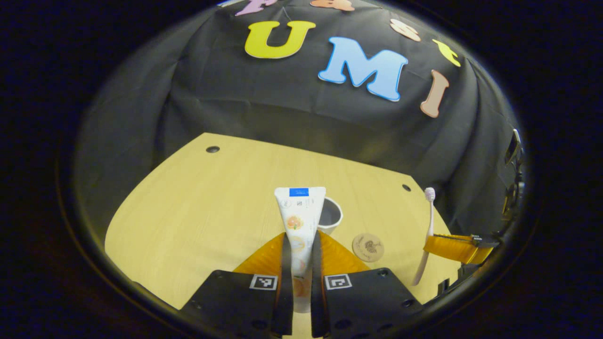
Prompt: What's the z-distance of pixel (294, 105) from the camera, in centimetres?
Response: Around 59.6 cm.

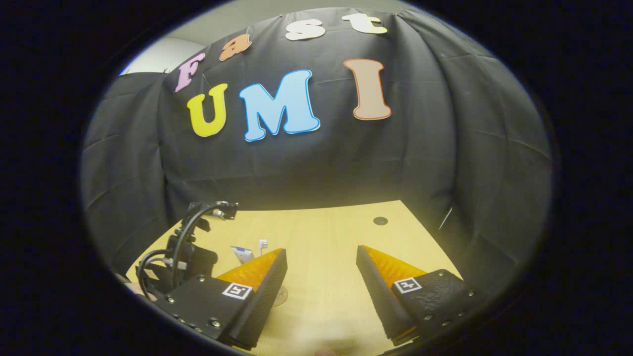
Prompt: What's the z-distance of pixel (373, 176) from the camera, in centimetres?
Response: Around 64.2 cm.

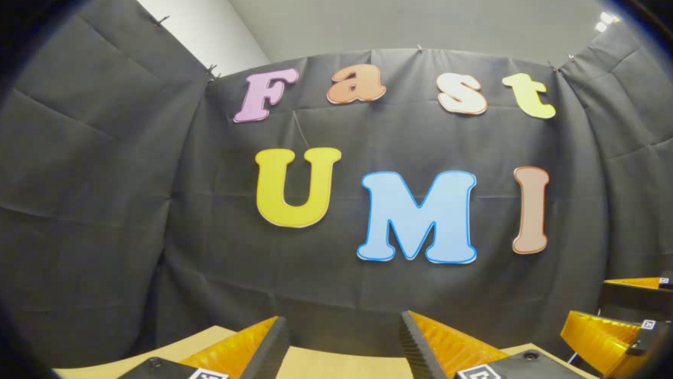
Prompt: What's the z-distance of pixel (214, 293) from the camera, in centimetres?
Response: Around 60.3 cm.

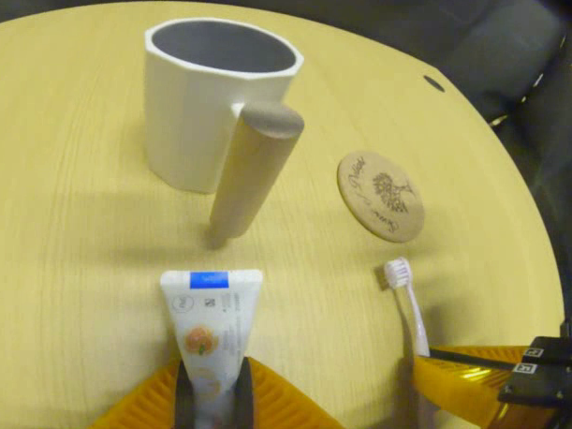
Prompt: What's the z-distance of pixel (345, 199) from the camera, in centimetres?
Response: Around 25.0 cm.

